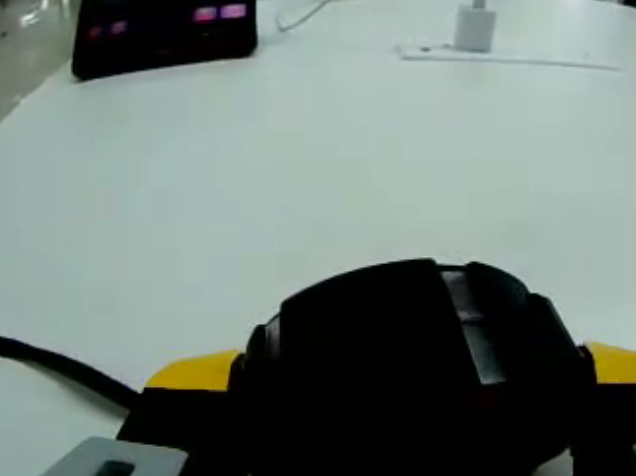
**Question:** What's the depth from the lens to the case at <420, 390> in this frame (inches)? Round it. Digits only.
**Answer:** 3

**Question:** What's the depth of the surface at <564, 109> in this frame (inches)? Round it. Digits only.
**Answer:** 13

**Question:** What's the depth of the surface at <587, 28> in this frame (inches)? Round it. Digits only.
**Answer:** 22

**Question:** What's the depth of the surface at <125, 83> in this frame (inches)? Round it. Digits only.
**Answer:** 16

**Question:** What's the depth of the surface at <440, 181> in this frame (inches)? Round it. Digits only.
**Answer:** 10

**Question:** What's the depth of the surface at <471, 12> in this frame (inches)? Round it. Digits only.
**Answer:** 15

